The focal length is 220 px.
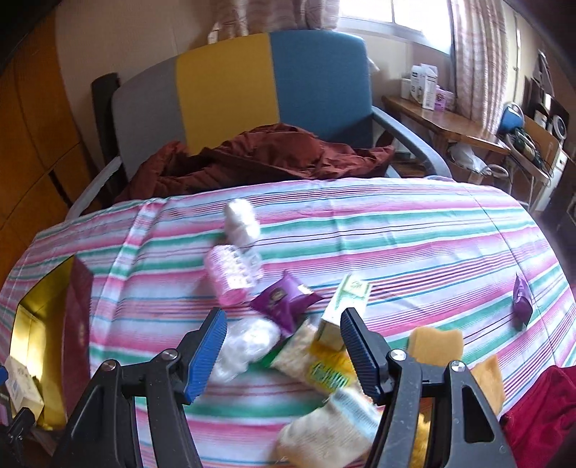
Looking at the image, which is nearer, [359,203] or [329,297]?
[329,297]

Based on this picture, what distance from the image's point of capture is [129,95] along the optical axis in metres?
0.61

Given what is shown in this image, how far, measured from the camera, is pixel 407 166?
1123mm

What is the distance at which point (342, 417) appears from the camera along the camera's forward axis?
0.384 ft

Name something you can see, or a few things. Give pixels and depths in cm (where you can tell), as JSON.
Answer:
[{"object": "yellow snack pack", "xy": [316, 363], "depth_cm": 17.3}, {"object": "small carton", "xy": [343, 298], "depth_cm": 18.9}, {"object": "purple packet", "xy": [284, 299], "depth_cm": 20.6}, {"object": "white bottle", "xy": [241, 219], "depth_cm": 28.2}, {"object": "pink roller", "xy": [234, 277], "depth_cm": 22.7}, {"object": "gold box", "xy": [39, 324]}]

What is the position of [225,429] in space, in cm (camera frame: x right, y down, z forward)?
(-5.3, 16.3, 14.9)

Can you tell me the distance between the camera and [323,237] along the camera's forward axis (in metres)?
0.29

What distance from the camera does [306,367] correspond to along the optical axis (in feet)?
0.57

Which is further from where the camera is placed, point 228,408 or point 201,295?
point 201,295

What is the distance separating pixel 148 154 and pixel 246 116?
0.48 m

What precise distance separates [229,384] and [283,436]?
0.07 meters

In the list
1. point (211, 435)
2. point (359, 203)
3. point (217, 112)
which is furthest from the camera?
point (217, 112)

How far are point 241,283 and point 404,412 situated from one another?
7.75 inches

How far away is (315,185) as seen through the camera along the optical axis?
0.37 m

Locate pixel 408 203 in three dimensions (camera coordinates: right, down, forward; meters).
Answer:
(0.210, -0.081, 0.324)

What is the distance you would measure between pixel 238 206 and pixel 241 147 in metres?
0.24

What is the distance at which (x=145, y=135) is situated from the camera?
28.83 inches

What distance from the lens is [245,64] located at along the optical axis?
1.942ft
